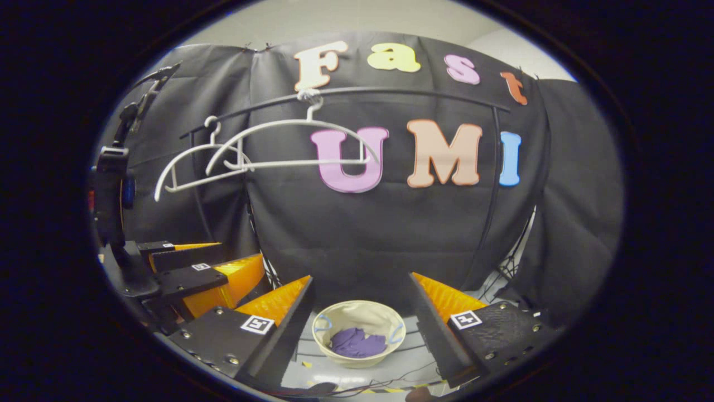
Question: Distance, the surface at (434,263) to the surface at (278,268)?
A) 0.460m
B) 0.820m
C) 0.145m
D) 0.258m
Answer: B

Question: Distance of the surface at (300,264) from the lens?
A) 1.271m
B) 1.985m
C) 0.814m
Answer: C

Question: Between the surface at (410,93) and the surface at (227,139), which is further from where the shot was taken?
A) the surface at (227,139)
B) the surface at (410,93)
Answer: A

Question: Order the surface at (285,138) and the surface at (434,263) by distance to the camera: which is closest?
A) the surface at (434,263)
B) the surface at (285,138)
Answer: B

Question: Tell me which of the surface at (278,268) and the surface at (279,113) is more distant from the lens.
A) the surface at (278,268)
B) the surface at (279,113)
Answer: A

Question: need distance the surface at (227,139) to the surface at (279,113)
A) 0.161m
B) 0.471m
C) 0.230m
D) 0.329m
Answer: C

Question: Compute the norm of the vector from the surface at (285,138) to the surface at (410,93).
A) 0.258m
B) 0.535m
Answer: B

